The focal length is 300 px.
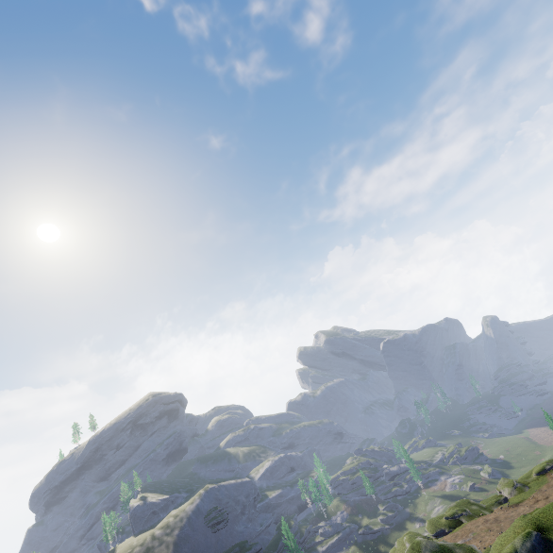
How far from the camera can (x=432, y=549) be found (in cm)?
3063

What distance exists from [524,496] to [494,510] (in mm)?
5696

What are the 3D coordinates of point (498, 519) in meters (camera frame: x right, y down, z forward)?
(33.25, 36.22, 42.97)

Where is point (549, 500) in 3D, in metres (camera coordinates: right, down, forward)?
(42.28, 34.59, 44.35)

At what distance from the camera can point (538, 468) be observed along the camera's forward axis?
52.7 meters

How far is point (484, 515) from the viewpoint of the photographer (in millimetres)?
45774

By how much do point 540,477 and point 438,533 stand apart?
2235 centimetres

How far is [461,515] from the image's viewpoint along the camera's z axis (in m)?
46.7

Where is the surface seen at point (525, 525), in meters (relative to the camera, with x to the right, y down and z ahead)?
(22.97, 22.89, 26.46)

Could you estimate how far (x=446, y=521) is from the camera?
153 feet

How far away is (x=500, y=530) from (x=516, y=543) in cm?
2151

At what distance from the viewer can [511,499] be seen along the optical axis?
160 feet

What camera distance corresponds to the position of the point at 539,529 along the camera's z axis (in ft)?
84.0

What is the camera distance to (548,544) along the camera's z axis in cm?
2460

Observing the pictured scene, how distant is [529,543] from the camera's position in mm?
24842
